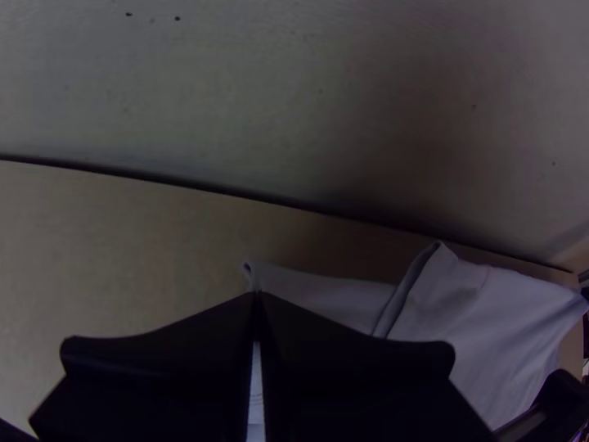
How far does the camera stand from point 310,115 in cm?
18.3

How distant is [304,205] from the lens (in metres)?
0.278

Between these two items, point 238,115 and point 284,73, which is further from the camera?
point 238,115

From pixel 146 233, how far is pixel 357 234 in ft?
0.588

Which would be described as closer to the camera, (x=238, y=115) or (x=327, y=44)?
(x=327, y=44)

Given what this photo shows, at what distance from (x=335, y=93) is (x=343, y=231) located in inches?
4.87

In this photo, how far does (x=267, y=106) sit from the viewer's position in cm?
17.7

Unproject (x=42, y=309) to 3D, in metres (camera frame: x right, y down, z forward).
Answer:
(-0.179, 0.066, 0.136)

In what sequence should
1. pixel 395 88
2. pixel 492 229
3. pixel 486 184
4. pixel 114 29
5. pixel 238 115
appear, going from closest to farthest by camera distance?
pixel 114 29 → pixel 395 88 → pixel 238 115 → pixel 486 184 → pixel 492 229

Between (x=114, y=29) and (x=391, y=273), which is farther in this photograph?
(x=391, y=273)

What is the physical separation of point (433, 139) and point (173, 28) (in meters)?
0.193

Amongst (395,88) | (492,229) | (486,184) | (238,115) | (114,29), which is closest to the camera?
(114,29)

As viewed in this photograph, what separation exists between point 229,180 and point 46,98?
0.597ft

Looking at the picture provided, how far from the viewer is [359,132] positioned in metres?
0.195

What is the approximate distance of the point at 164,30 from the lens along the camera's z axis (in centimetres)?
12.0

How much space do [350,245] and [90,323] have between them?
0.218 m

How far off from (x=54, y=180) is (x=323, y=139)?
0.750 feet

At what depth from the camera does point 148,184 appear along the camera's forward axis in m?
0.207

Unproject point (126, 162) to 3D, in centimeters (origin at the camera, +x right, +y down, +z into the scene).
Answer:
(-15.1, -5.5, 22.1)

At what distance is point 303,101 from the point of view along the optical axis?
173 mm

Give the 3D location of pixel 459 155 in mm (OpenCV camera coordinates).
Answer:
(141, -54, 205)

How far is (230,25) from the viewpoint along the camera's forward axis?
0.123m

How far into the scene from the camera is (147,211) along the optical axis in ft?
0.647
